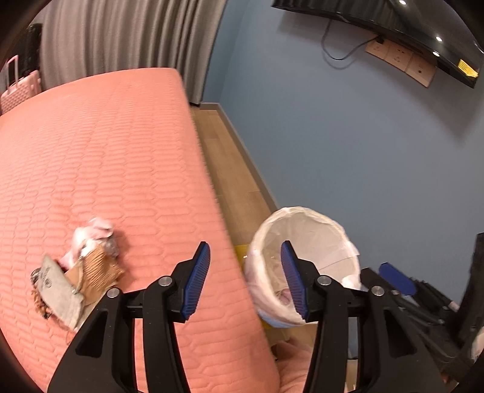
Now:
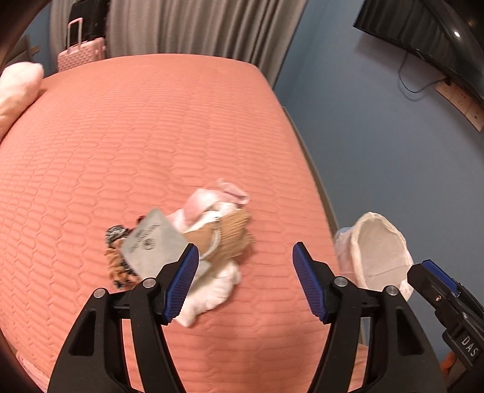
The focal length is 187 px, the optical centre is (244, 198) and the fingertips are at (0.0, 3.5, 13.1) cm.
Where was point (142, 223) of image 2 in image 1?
[42, 266]
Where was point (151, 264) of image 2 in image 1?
[53, 298]
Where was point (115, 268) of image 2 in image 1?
[37, 304]
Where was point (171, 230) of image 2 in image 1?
[57, 270]
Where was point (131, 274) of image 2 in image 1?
[47, 307]
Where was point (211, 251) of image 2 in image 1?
[79, 286]
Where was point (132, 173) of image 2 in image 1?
[45, 219]
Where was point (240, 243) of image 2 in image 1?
[106, 275]
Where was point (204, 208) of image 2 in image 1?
[78, 246]
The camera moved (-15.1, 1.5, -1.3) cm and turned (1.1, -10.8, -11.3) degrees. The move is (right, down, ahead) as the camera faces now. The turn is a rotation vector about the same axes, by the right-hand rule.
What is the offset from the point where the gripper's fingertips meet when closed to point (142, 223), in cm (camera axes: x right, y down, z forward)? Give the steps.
In image 1: (42, 266)
Lens distortion: too large to triangulate
Depth by eye ≈ 17.1 cm
Right of the camera ≈ -10.5 cm
Down from the camera ≈ 2.6 cm
From the fingertips = (right, down, depth) − fingertips = (-10.5, 2.6, 17.1) − (0.0, 3.5, 13.1) = (-10.5, -0.9, 4.0) cm
If I closed now, would that point be between the fingertips? no
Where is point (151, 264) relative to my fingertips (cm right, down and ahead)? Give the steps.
In image 1: (53, 298)
Lens distortion: too large to triangulate
Depth by eye ≈ 16.3 cm
Right of the camera ≈ -9.4 cm
Down from the camera ≈ 6.6 cm
From the fingertips = (right, down, depth) − fingertips = (-9.4, 6.6, 16.3) − (0.0, 3.5, 13.1) = (-9.4, 3.1, 3.2) cm
If I closed now, would that point be between the fingertips? no
